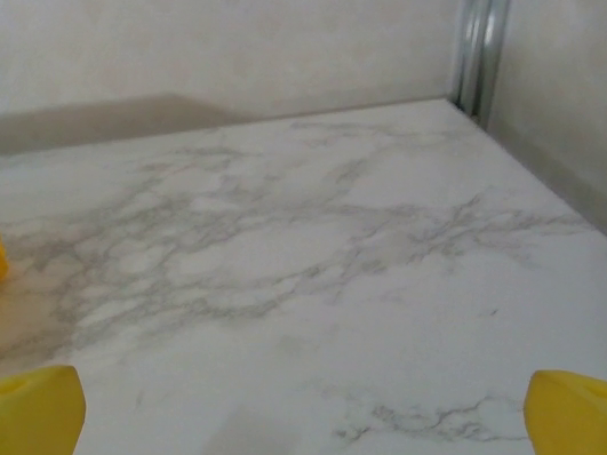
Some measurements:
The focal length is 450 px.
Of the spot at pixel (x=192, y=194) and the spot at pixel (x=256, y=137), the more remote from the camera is the spot at pixel (x=256, y=137).
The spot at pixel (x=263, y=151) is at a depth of forty-one centimetres.
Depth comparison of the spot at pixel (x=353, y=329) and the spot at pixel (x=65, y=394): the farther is the spot at pixel (x=353, y=329).
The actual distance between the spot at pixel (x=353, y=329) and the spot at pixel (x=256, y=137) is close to twenty-five centimetres.
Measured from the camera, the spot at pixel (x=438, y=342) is twenty-three centimetres away.
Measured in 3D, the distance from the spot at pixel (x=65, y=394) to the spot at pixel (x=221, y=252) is twenty-one centimetres.
